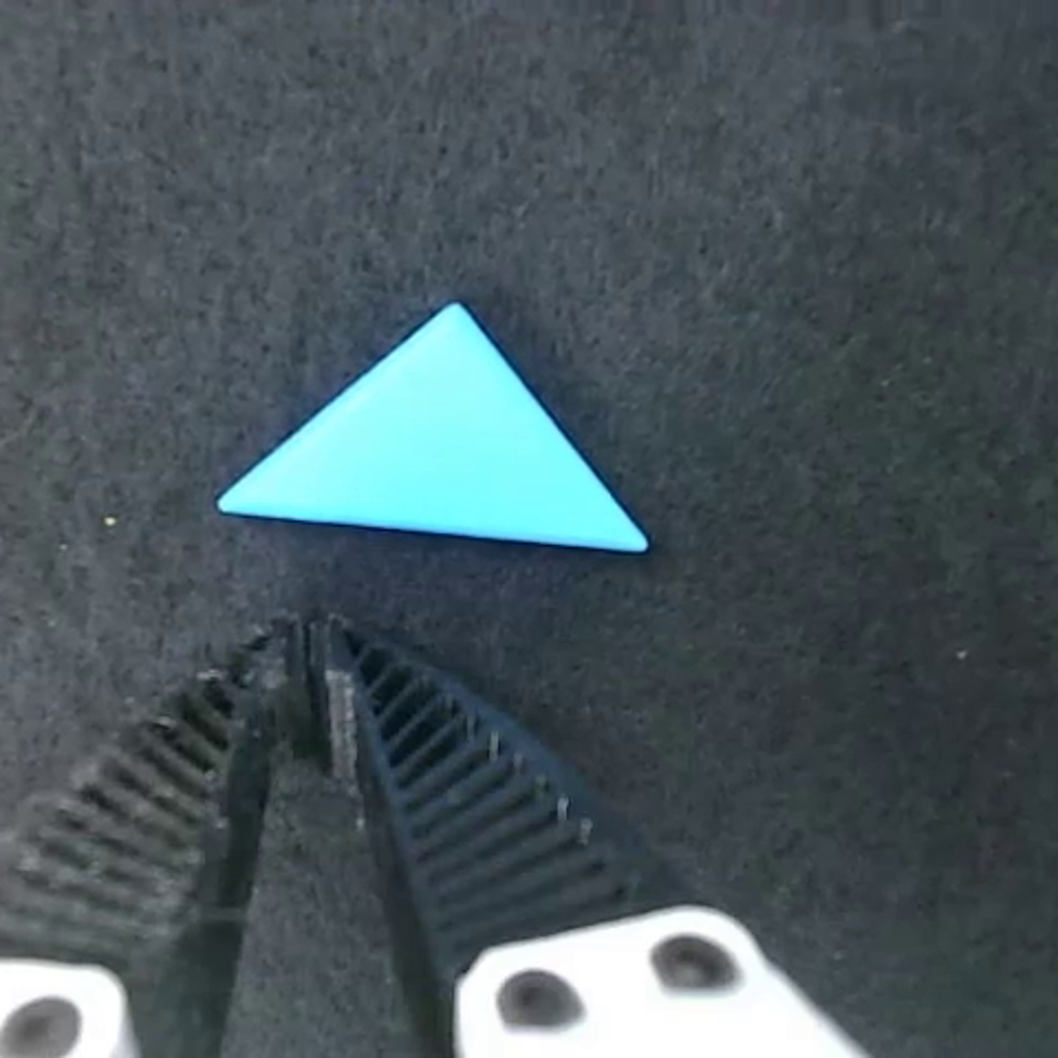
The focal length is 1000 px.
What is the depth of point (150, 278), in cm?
11.4
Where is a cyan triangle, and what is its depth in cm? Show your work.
Pixel: (444, 455)
Edge pixels: (432, 532), (454, 302)
Size in the image = √((454 − 432)² + (532 − 302)²) = 231 px
Physical size ≈ 2.5 cm
Distance = focal length × physical size / size in the image = 1000 × 2.5 / 231 = 10.8 cm
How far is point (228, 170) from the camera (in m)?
0.11
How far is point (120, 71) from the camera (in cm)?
10.9
